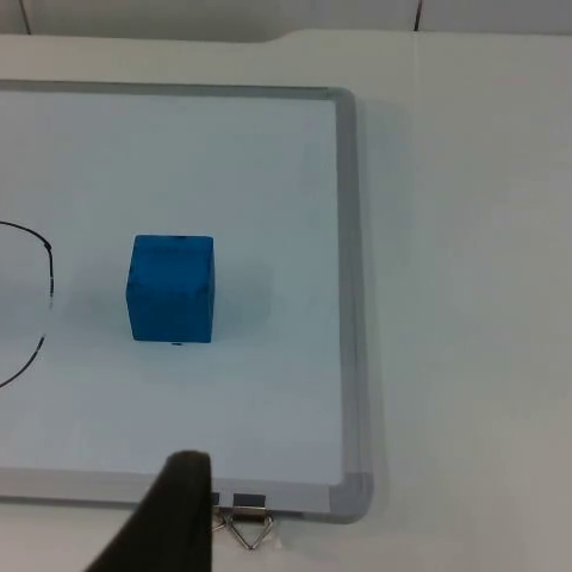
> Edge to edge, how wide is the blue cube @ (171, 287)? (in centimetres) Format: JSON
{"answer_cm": 5.1}
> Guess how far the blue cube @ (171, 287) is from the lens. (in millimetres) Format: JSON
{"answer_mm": 426}
